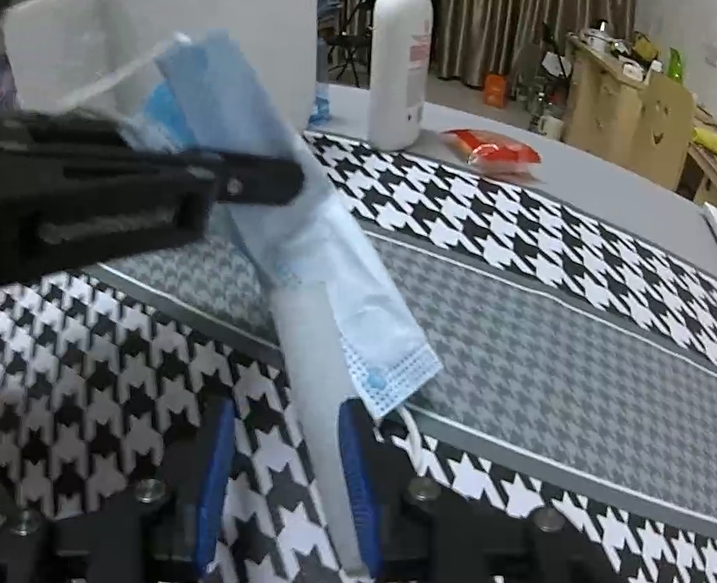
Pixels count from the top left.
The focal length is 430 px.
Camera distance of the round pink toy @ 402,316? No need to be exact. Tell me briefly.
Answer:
I can't tell, because I don't see any round pink toy.
